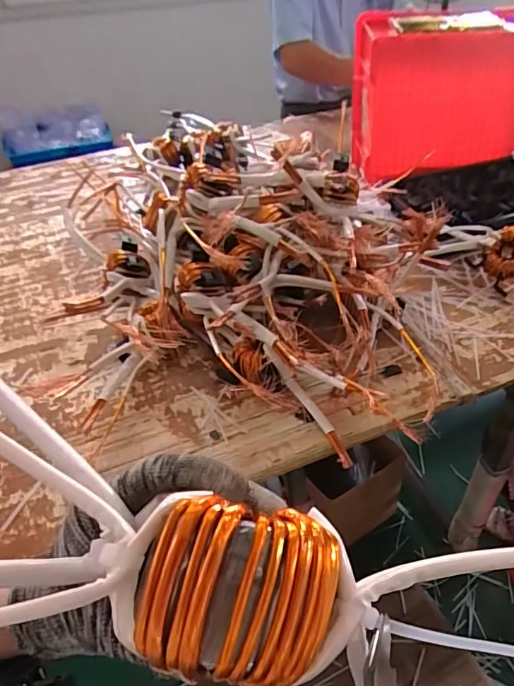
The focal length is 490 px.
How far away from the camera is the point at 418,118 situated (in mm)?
1149

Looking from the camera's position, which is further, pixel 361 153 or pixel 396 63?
pixel 361 153

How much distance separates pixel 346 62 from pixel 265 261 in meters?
1.005

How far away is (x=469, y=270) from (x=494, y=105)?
16.90 inches

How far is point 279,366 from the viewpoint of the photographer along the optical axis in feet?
2.326

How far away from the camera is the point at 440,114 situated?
113.7 centimetres

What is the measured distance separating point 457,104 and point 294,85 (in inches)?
27.12

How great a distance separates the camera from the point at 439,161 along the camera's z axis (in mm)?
1198

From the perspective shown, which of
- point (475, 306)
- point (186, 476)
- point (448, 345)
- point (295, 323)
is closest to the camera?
point (186, 476)

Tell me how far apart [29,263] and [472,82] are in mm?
997

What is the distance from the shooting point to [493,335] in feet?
2.600

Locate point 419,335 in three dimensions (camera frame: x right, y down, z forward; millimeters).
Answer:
(278, -8, 805)

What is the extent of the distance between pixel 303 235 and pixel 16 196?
938mm

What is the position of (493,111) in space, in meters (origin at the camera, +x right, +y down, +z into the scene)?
(0.535, -0.495, 1.136)

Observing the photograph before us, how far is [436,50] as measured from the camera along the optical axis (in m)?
1.060

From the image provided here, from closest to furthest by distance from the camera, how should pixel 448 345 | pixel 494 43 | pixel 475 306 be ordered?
pixel 448 345, pixel 475 306, pixel 494 43

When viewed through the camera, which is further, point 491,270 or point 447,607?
point 447,607

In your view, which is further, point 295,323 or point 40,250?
point 40,250

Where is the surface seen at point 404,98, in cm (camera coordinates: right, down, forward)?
(32.8, -50.3, 113.3)

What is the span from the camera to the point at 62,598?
0.168 meters

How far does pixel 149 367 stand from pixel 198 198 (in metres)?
0.271

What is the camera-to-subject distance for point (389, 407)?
67.7cm

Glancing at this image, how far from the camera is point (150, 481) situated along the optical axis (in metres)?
0.203
